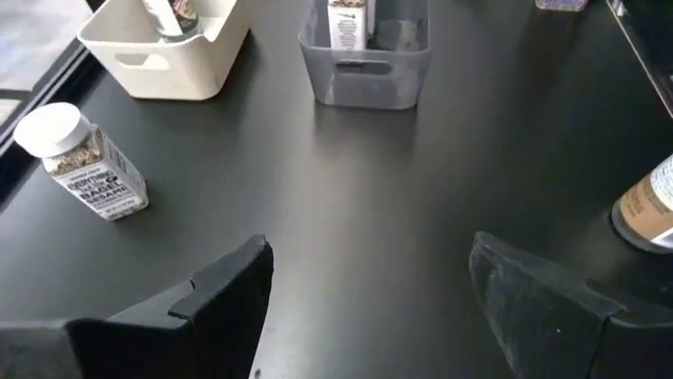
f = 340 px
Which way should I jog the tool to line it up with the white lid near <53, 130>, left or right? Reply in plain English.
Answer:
In this image, the white lid near <53, 130> sits on the gripper's left.
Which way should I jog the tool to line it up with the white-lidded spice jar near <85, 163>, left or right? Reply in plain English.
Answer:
In this image, the white-lidded spice jar near <85, 163> sits on the gripper's left.
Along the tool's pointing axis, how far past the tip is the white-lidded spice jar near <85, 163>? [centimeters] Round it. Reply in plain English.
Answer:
The approach-axis offset between the TCP and the white-lidded spice jar near <85, 163> is 17 cm.
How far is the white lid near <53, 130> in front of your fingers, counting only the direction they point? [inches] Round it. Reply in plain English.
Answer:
Along the gripper's pointing direction, the white lid near <53, 130> lies ahead of the fingertips by 6 in.
